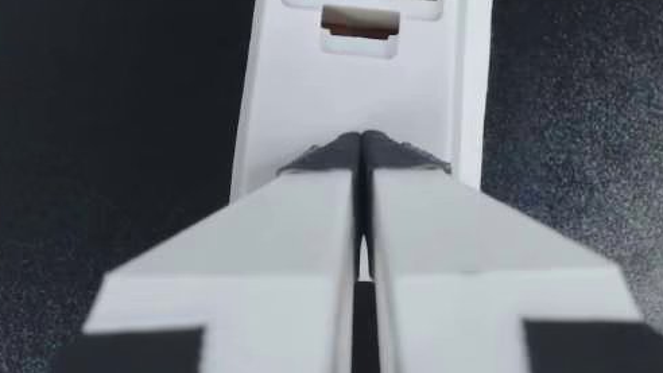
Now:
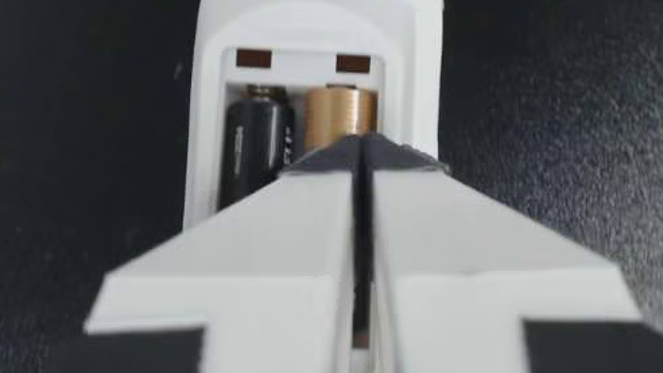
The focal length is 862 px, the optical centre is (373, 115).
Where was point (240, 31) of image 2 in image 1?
out of view
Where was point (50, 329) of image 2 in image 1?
[133, 1]
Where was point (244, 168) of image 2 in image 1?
out of view
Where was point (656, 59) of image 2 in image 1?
out of view
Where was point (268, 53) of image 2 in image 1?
out of view
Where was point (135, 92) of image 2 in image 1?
out of view
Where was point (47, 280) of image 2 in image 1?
out of view
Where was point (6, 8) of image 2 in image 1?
out of view
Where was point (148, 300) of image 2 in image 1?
on the gripper
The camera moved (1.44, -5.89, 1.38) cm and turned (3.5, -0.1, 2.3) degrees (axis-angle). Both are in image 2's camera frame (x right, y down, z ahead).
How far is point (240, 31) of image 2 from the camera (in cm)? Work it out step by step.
Same point in image 1: out of view, so can't triangulate
Depth: about 17.9 cm
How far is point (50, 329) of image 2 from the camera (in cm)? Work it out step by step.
Same point in image 1: (133, 1)
Lens distortion: small
Corrected for the turn = (133, 1) rotated by (-3.5, 0.1, -2.3) degrees = (133, 64)
Parallax in y = 64 - 329 = -265 px
Pixels from centre = 64 - 115 = -51 px
Depth = (focal length * move down - pixels from centre * move ahead) / parallax = (862 * (-5.89) - (-51) * 1.38) / (-265) = (-5077.18 - (-70.38)) / (-265) = -5006.8 / (-265) = 18.9 cm
